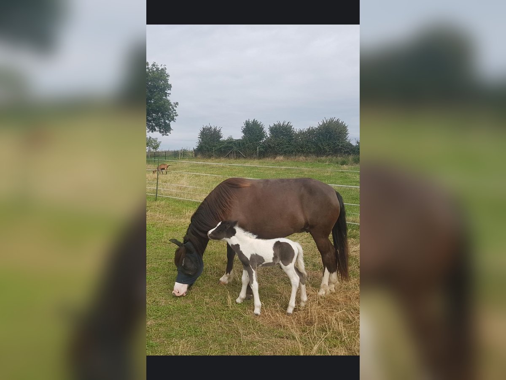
Q1. Which item takes up more length in the real world, the grazing horse at pixel [268, 223] or the black and white foal at pixel [264, 258]?
A1. The grazing horse.

Q2. The grazing horse at pixel [268, 223] — depth?
A2. Roughly 427 cm.

Q3. What's the distance to the black and white foal at pixel [264, 258] from the camera position?
A3. Roughly 373 cm.

